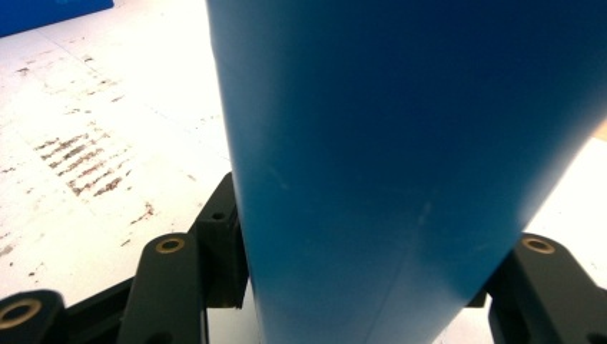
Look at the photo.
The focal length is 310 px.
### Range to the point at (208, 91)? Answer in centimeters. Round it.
26 cm

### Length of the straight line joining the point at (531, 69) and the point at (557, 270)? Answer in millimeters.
51 mm

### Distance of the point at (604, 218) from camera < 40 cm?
Yes

